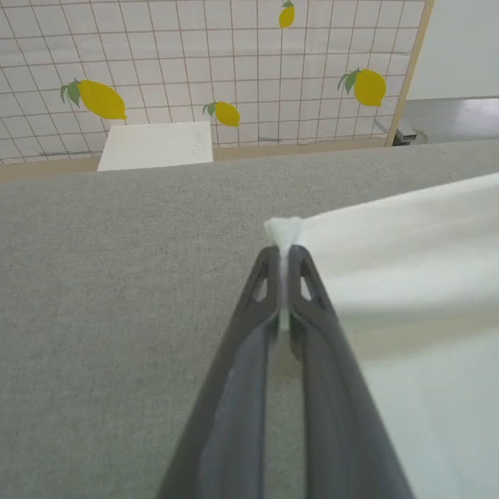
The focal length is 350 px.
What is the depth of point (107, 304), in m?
0.216
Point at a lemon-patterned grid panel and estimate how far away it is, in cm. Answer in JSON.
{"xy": [137, 68], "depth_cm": 70.3}
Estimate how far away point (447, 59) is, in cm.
97.6
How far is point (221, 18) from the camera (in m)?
0.662
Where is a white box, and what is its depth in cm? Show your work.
Pixel: (157, 144)
Edges: (104, 148), (211, 141)
Size in pixels = √((211 − 104)² + (148 − 141)²) = 107 px
True size ≈ 22.5 cm
Distance from the camera = focal length × true size / size in pixels = 350 × 22.5 / 107 = 73.6 cm
